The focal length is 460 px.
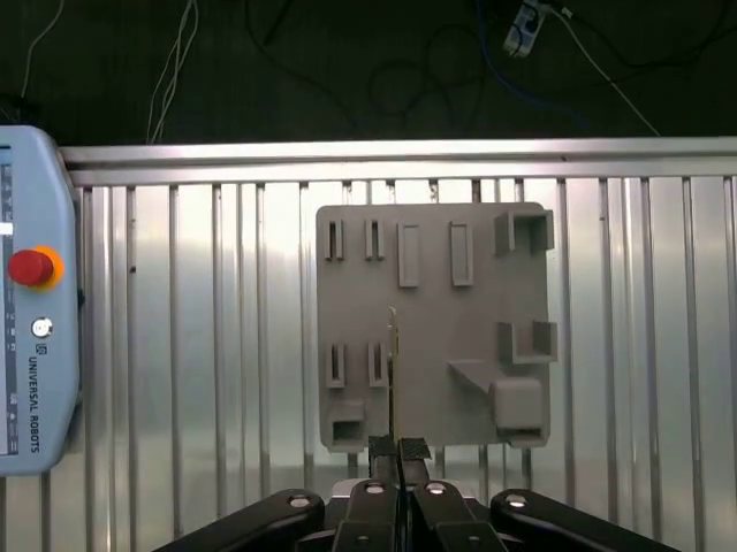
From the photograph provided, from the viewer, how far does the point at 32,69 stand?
1.27m

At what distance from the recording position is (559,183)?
0.43 m

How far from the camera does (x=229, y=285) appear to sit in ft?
1.37

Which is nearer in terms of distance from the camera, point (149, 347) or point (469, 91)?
point (149, 347)

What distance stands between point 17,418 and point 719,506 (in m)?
0.63

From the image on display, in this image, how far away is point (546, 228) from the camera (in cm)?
37.9

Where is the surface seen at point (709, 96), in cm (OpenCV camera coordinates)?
(97.1, -52.9, 127.5)

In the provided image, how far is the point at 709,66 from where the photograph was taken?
50.34 inches

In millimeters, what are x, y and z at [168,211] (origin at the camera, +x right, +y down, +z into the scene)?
(-182, -66, 418)

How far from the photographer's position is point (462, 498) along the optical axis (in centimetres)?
10.9

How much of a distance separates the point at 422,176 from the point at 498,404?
0.752 ft

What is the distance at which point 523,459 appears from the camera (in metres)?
0.41

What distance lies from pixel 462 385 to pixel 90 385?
13.29 inches

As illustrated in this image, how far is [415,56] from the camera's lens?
1.27 metres

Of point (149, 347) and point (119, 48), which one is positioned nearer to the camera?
point (149, 347)

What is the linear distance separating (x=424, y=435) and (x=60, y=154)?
1.357 feet

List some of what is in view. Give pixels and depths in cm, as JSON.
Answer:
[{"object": "grey fixture plate", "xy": [443, 328], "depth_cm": 41.0}, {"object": "teach pendant", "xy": [35, 299], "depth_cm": 38.0}]
